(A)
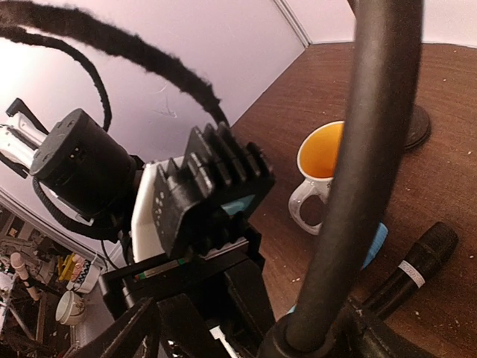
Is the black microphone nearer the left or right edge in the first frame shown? right
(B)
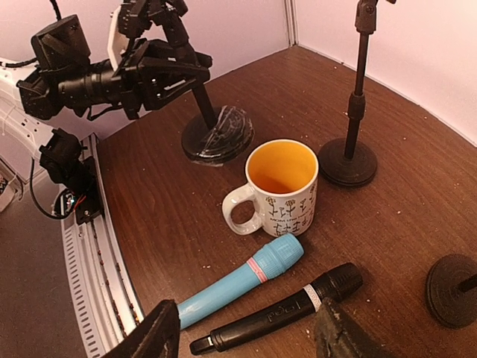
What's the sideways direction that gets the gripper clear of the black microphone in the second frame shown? left
